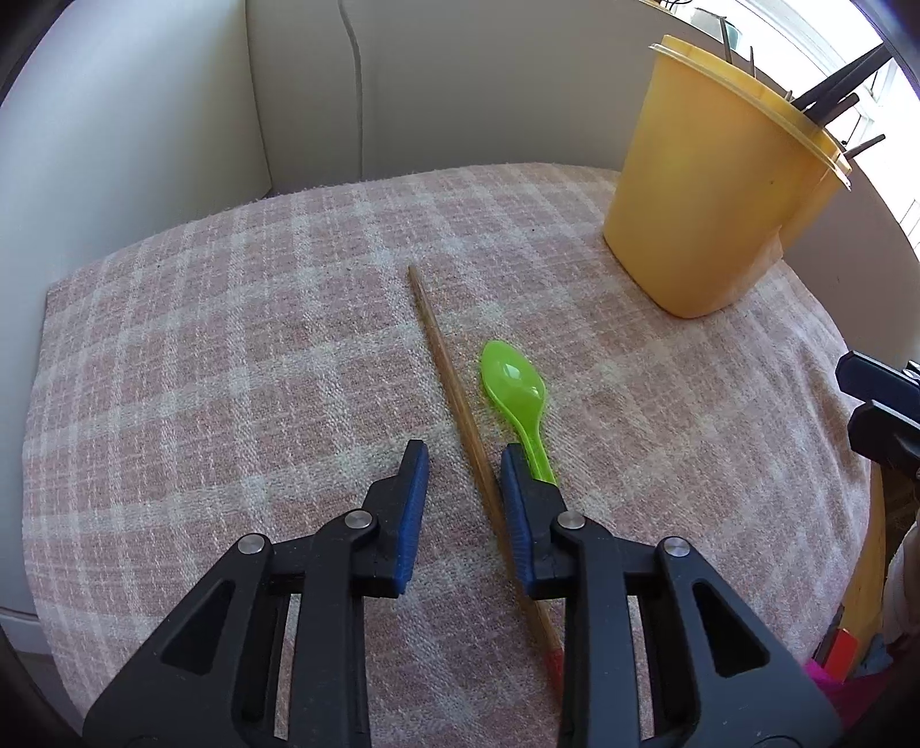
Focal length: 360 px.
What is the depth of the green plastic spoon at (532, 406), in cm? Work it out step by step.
Real size: about 1.8 cm
Opposite edges: (506, 422), (547, 398)
Size in the image = sqrt((547 - 506)^2 + (422 - 398)^2) = 48 px
Distance = focal length * real size / size in the image = 360 * 1.8 / 48 = 13.5 cm
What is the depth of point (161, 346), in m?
0.120
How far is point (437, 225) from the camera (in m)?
0.179
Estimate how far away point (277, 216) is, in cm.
17.0
